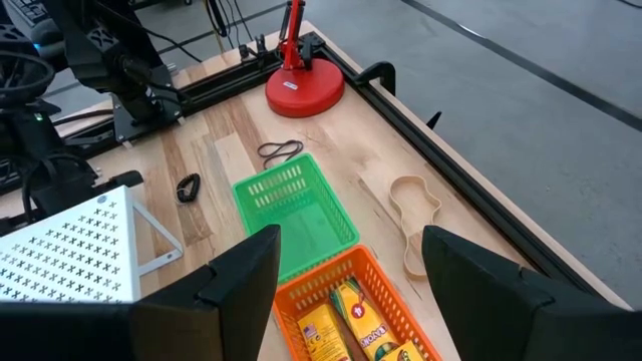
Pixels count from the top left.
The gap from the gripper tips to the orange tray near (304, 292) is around 263 mm.
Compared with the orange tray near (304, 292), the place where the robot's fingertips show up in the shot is higher.
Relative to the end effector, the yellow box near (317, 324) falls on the left.
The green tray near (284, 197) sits 362 mm from the gripper's fingertips.
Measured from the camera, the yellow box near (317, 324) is 341 mm away.
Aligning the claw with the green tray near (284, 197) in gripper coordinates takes 64 mm left and 127 mm down.
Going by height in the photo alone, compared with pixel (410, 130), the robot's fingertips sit lower.
